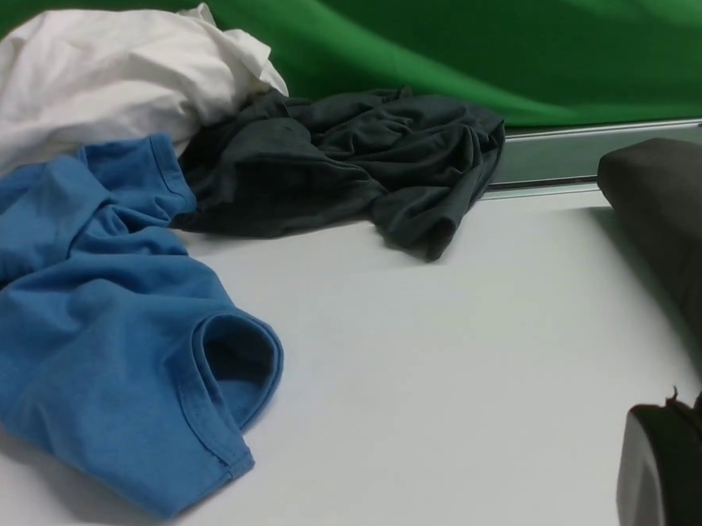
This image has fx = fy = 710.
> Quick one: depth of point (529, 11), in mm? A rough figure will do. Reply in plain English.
I'd say 605 millimeters.
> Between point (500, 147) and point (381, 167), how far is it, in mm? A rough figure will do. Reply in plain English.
approx 116 millimeters
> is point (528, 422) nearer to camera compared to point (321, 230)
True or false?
True
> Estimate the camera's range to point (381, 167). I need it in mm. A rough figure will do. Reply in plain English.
Close to 541 millimeters.
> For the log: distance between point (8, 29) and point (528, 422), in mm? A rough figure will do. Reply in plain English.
Around 567 millimeters, point to point.
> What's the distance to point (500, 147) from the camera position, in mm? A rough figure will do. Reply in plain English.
Looks like 590 millimeters.
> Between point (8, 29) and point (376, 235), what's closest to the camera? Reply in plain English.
Pretty sure it's point (376, 235).
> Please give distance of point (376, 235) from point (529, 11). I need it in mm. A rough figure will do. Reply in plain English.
They're about 252 millimeters apart.
